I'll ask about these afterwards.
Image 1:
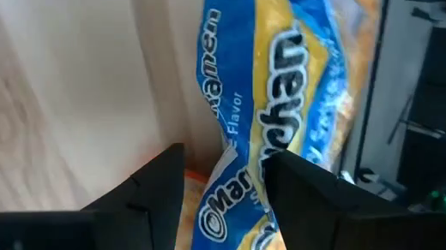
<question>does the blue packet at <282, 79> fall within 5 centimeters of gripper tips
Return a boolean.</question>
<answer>True</answer>
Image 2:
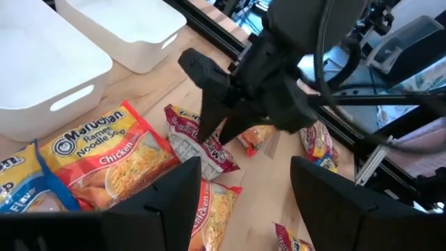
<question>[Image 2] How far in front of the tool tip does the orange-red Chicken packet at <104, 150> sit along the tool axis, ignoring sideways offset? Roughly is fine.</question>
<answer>16 centimeters.</answer>
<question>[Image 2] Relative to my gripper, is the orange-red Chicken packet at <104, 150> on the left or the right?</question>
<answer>Left.</answer>
